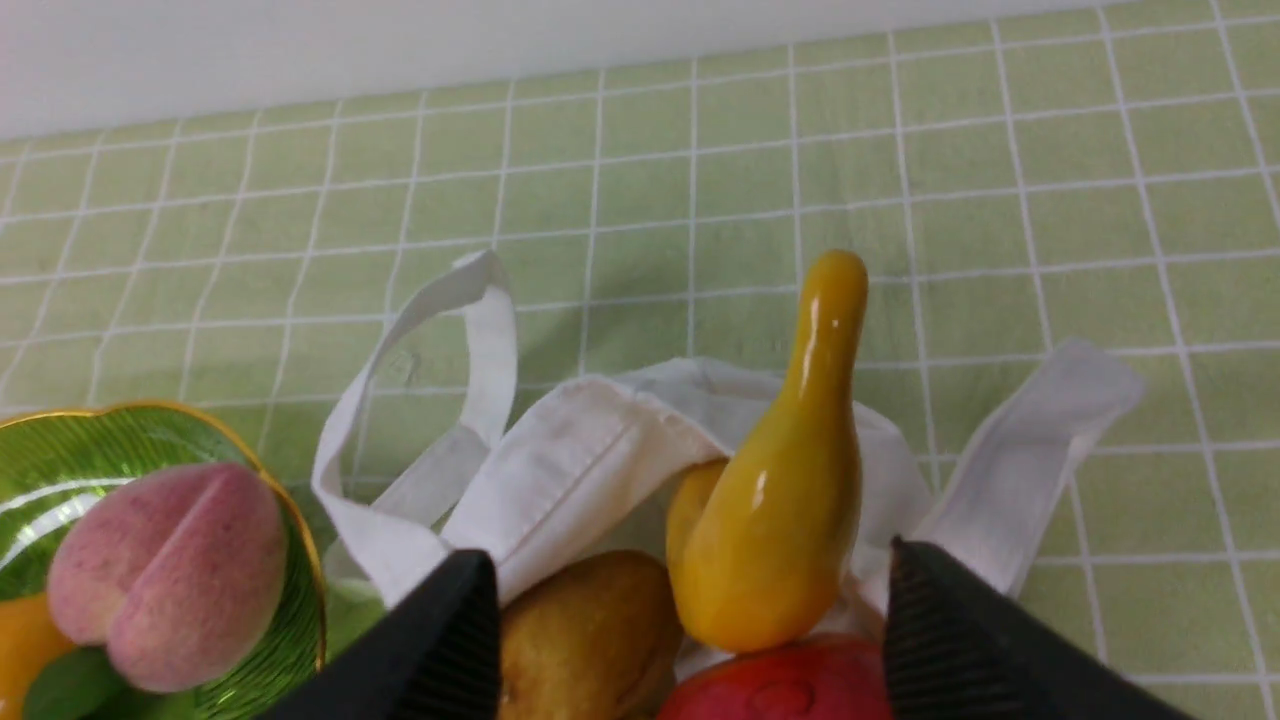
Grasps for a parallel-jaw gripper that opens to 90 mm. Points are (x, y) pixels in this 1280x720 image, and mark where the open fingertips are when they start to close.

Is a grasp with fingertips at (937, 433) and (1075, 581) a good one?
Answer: Yes

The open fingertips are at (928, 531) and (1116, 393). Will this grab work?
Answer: No

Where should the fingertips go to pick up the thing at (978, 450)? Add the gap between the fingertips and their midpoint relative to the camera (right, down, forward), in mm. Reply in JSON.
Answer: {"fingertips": [[946, 417], [1107, 509]], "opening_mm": 47, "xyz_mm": [99, 23, 247]}

